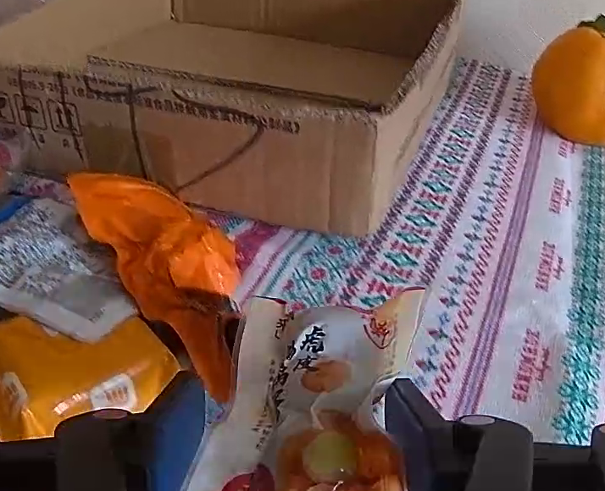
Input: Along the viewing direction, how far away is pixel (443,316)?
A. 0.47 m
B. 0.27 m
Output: B
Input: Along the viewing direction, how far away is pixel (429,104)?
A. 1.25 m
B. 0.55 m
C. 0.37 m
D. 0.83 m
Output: C
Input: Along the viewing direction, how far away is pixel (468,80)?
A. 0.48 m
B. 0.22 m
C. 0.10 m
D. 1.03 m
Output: A
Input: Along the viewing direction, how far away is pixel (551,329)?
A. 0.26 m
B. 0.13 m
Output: A
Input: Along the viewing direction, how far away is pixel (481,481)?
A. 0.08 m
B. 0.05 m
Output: A
